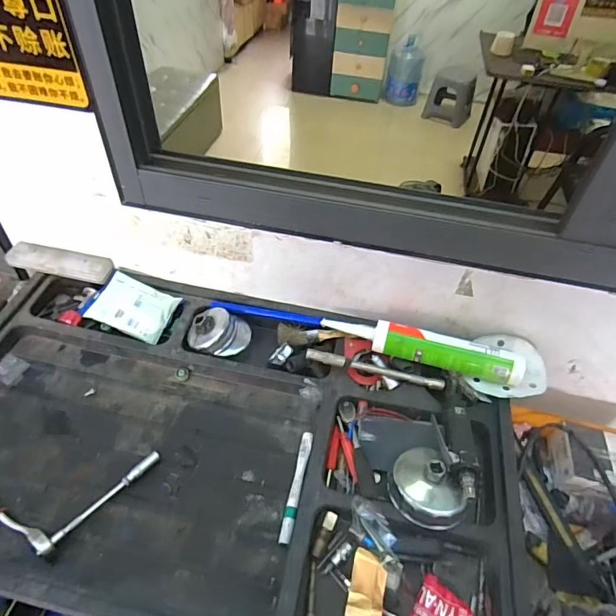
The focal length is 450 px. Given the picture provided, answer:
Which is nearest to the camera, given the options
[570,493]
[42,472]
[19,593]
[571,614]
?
[19,593]

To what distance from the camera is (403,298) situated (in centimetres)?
67.4

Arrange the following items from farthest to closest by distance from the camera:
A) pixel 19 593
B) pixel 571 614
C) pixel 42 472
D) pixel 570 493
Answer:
pixel 570 493 → pixel 42 472 → pixel 571 614 → pixel 19 593

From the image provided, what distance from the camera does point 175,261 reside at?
0.725 m

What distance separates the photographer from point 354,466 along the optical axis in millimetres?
583

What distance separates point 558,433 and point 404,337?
0.299 m

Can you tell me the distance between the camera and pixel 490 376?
62.5 cm

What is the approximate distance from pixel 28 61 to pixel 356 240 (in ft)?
1.492

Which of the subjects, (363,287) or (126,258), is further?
(126,258)

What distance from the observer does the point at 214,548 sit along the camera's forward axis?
526 mm

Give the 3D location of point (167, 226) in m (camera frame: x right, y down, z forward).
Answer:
(-0.210, -0.122, 0.676)

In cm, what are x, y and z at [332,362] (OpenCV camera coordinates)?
(3.5, 7.7, 64.7)

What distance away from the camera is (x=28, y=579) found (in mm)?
467

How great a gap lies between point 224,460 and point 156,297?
0.288m

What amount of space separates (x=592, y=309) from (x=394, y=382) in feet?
0.937

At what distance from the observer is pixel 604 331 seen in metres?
0.643

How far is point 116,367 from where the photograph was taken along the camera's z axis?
2.285 feet

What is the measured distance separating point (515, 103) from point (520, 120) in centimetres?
10.7

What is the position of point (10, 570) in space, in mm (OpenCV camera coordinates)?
(-312, 275, 473)

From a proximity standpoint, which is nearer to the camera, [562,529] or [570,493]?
[562,529]

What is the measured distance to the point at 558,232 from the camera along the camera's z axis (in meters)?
0.566

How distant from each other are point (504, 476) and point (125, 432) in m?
0.498

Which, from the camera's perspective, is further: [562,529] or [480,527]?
[562,529]
